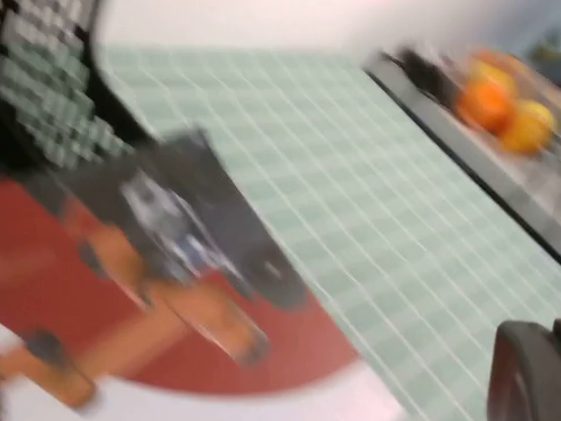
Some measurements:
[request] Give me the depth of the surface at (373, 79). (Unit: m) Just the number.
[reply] 1.267
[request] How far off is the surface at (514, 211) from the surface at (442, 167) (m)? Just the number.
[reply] 0.183
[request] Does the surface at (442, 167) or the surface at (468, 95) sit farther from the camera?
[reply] surface at (468, 95)
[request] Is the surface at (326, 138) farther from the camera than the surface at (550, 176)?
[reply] no
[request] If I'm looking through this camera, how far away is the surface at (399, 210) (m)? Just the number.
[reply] 0.870
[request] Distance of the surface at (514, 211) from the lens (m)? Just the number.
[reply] 1.168
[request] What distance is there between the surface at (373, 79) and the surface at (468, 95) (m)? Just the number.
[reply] 0.217
